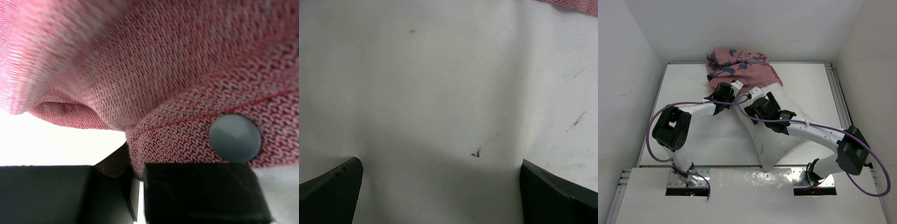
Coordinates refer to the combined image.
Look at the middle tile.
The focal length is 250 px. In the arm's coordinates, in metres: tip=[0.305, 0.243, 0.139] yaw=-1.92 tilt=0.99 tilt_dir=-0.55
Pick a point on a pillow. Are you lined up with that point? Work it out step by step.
Pillow: at (423, 98)
Spot straight below the gripper: (435, 163)
Gap right in the picture ~ -0.012 m
Gap up in the picture ~ 0.035 m
Picture right, in the arm's axes = (cos(yaw), sin(yaw)) = (cos(-1.92), sin(-1.92)) = (-0.342, -0.940)
Picture up, in the arm's axes = (-sin(yaw), cos(yaw)) = (0.940, -0.342)
Move = gap right * picture right + gap up * picture up = -0.012 * (-0.342, -0.940) + 0.035 * (0.940, -0.342) = (0.037, -0.001) m
Target = tip + move = (0.305, 0.243) + (0.037, -0.001) = (0.342, 0.242) m
Distance to move = sqrt(0.037**2 + (-0.001)**2) = 0.037 m
Lined up (within 0.02 m)? 0.037 >= 0.02, so no
